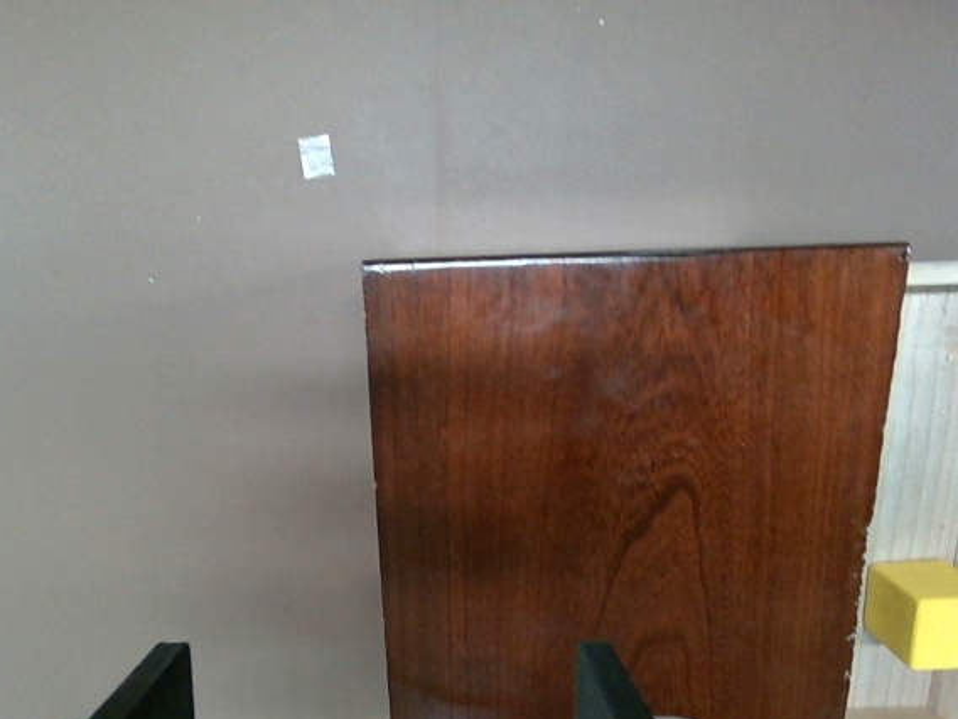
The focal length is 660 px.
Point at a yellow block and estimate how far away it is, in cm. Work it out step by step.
Location: (911, 603)
Edge pixels: (911, 562), (911, 667)
Size in pixels = 667 − 562 = 105 px
Actual size ≈ 6.6 cm
Distance = focal length × actual size ÷ size in pixels = 660 × 6.6 ÷ 105 = 41.5 cm
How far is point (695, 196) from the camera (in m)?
0.495
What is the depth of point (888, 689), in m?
0.461
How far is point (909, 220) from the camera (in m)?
0.492
